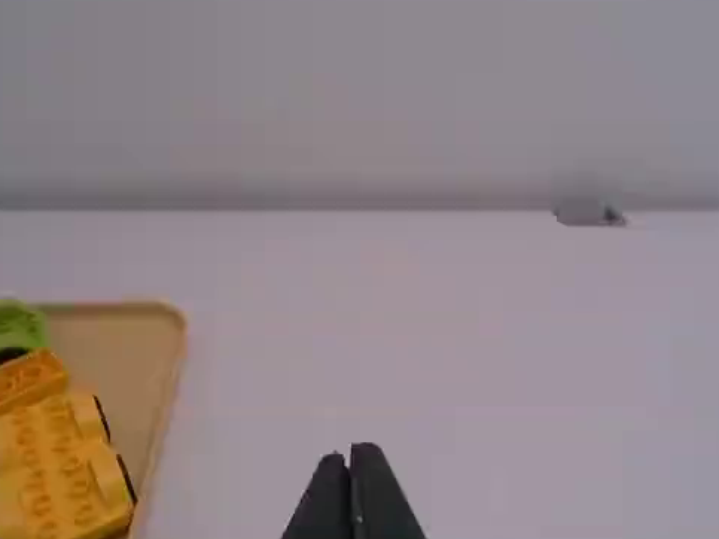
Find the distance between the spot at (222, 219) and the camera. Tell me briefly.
Close to 54.9 cm.
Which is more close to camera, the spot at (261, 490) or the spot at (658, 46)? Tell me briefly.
The spot at (261, 490) is closer to the camera.
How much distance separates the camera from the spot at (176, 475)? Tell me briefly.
Maybe 30.9 cm.
